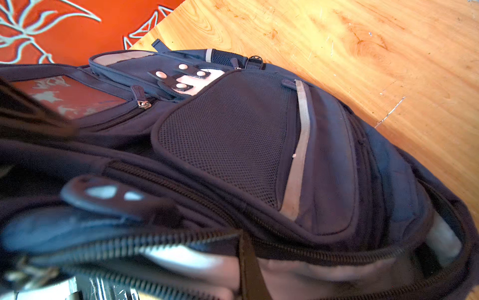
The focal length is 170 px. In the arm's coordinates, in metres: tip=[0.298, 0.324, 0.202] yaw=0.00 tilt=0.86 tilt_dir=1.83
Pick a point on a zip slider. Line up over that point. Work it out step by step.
Zip slider: pixel (138, 92)
Spot straight below the gripper: (265, 221)
Offset right in the image ≈ -0.118 m
Offset up in the image ≈ 0.135 m
Image right, in the arm's axes = (cos(yaw), sin(yaw)) = (cos(0.00), sin(0.00)) = (1.000, 0.000)
Image up, in the arm's axes = (-sin(yaw), cos(yaw)) = (0.000, 1.000)
Move = offset right * image right + offset up * image up = -0.118 * (1.000, 0.000) + 0.135 * (0.000, 1.000) = (-0.118, 0.135) m
Goal = tip + move = (0.298, 0.324) + (-0.118, 0.135) = (0.180, 0.459) m
Distance to move = sqrt((-0.118)^2 + 0.135^2) = 0.179 m
Lined up before moving (within 0.02 m)? 0.179 >= 0.02, so no
